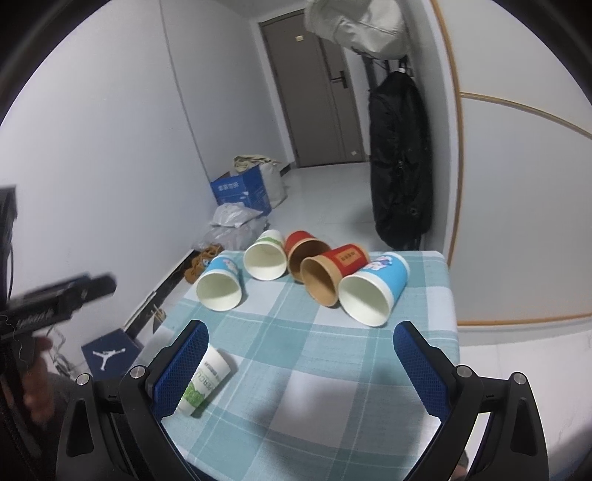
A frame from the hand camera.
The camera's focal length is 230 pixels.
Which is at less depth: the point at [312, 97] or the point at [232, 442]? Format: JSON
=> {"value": "point at [232, 442]"}
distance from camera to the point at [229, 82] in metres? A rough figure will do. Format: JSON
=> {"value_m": 1.49}
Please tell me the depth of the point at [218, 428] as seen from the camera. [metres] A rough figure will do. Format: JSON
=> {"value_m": 0.18}
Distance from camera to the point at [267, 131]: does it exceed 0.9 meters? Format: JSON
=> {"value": true}
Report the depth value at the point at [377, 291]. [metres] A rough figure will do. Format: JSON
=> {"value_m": 0.25}
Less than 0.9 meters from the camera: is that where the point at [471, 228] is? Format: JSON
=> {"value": true}
